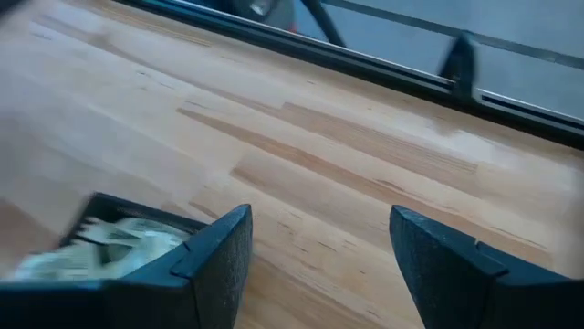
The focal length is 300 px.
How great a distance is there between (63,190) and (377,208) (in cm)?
34.1

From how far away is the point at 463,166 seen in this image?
0.304 metres

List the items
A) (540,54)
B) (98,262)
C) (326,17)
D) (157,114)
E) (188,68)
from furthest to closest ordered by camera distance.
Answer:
(540,54) > (326,17) > (188,68) > (157,114) > (98,262)

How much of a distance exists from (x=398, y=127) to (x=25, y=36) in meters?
0.585

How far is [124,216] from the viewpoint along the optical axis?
0.262 m

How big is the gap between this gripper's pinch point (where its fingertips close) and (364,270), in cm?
17.9

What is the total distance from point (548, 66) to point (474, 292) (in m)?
1.945

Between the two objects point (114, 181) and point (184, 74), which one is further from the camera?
point (184, 74)

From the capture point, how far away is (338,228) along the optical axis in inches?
11.19

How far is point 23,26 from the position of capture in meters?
0.480

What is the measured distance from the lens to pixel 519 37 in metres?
1.590

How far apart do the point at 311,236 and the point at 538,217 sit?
0.213 meters

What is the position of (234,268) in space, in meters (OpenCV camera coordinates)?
(-0.018, 0.029, 0.083)

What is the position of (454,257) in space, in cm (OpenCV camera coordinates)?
(3.7, 2.2, 6.9)

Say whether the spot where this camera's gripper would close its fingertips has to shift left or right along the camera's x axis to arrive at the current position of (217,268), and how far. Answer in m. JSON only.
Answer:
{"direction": "left", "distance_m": 0.030}

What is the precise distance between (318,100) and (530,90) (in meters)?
1.543

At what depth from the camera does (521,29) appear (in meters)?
1.619

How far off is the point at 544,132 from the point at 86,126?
0.527m

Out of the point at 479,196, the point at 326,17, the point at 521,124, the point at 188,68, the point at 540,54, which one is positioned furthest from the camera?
the point at 540,54

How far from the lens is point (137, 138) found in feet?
1.155

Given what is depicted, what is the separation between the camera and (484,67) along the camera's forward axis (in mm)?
1508

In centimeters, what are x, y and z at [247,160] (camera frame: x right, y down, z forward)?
(-5.6, -0.5, 32.7)

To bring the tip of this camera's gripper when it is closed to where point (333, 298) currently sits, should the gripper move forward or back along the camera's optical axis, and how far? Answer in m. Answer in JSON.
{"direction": "forward", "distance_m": 0.146}

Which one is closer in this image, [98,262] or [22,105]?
[98,262]

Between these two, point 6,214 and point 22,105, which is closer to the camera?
point 6,214

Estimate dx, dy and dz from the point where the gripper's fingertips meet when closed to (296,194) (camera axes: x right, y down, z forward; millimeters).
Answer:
(-13, 12, 195)

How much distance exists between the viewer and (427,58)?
5.122 ft
